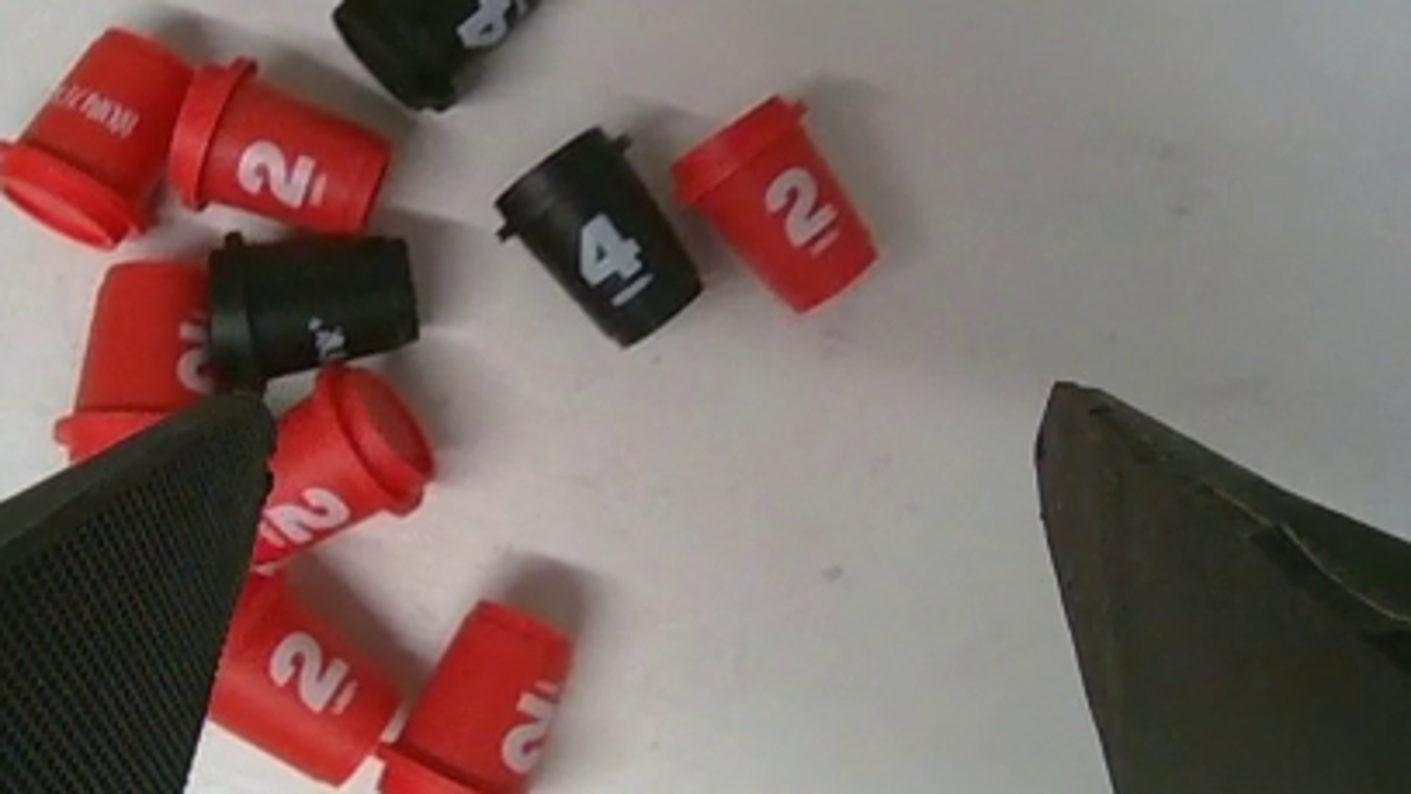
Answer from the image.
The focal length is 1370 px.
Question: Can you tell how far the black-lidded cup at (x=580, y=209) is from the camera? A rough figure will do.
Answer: 0.29 m

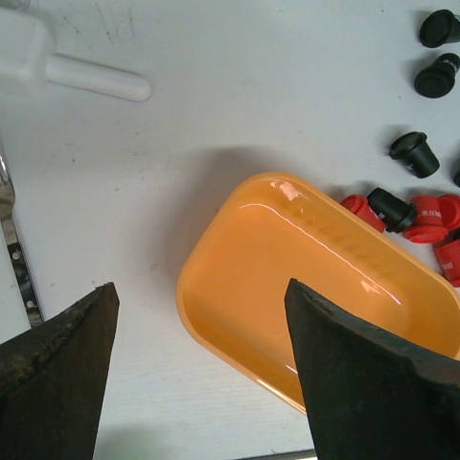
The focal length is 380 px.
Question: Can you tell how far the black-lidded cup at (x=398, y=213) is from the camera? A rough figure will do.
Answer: 0.36 m

